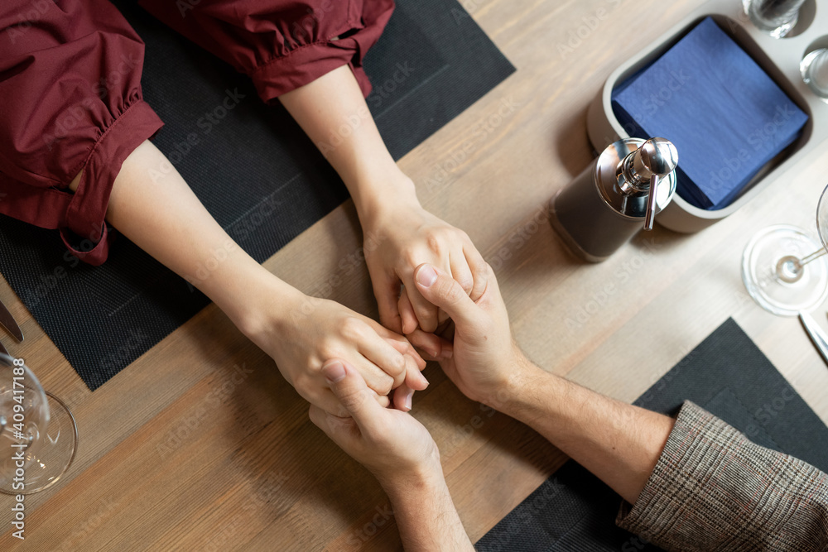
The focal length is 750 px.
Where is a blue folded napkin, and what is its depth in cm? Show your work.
Position in the image: (710, 113)
Endpoints: (654, 62), (765, 163)
Size in the image = √((765 − 654)² + (163 − 62)²) = 150 px
Actual size ≈ 12.1 cm
Distance = focal length × actual size ÷ size in the image = 750 × 12.1 ÷ 150 = 60.5 cm
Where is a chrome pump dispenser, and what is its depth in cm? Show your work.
Position in the image: (616, 196)
Endpoints: (565, 242), (672, 145)
Size in the image = √((672 − 565)² + (242 − 145)²) = 144 px
Actual size ≈ 10.4 cm
Distance = focal length × actual size ÷ size in the image = 750 × 10.4 ÷ 144 = 54.2 cm
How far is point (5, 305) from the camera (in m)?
0.58
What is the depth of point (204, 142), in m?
0.62
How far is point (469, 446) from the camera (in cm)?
58.4
